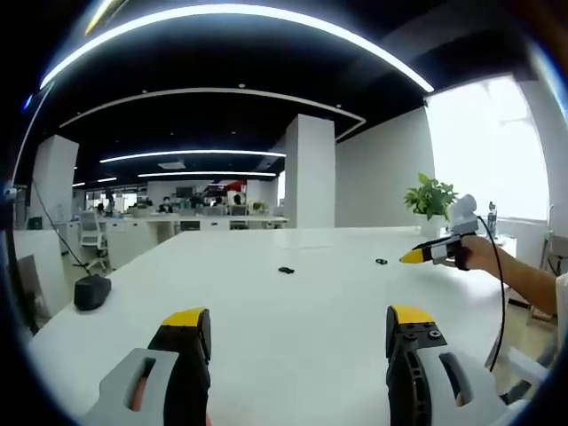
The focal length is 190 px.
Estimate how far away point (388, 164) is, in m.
2.713
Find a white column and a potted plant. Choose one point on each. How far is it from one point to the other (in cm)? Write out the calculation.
White column: at (311, 135), depth ≈ 302.8 cm
Potted plant: at (429, 200), depth ≈ 86.2 cm
Gap in the image plane ≈ 148.0 cm
Depth gap = 302.8 − 86.2 = 216.6 cm
Total distance = √(gap in the image plane² + depth gap²) = √(148.0² + 216.6²) = 262.3 cm
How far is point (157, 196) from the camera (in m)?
4.758
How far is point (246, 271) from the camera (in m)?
0.358
